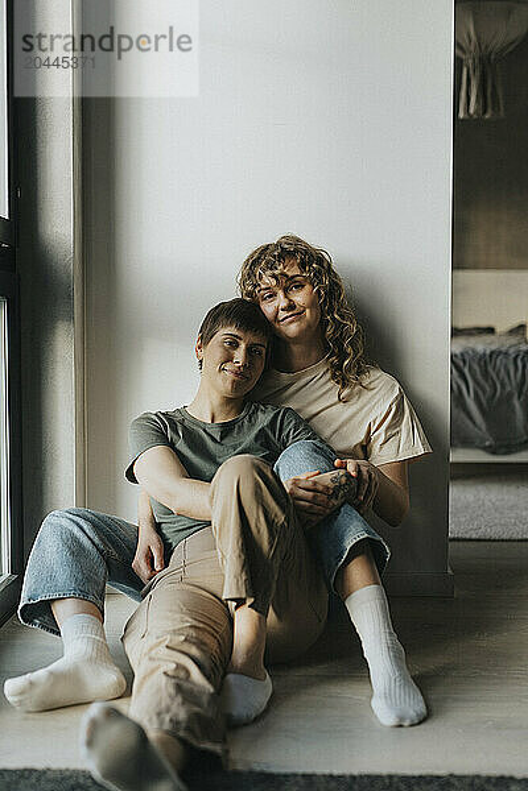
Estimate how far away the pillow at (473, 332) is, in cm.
551.2
